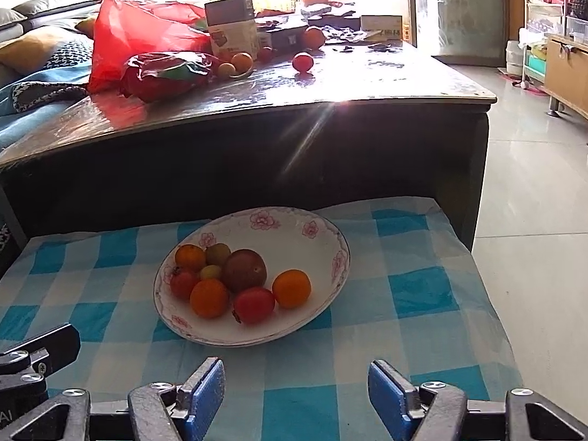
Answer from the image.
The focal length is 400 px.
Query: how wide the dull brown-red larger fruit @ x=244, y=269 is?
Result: 3.9 cm.
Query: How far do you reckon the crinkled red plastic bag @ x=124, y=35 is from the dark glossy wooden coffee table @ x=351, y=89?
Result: 49.9 cm.
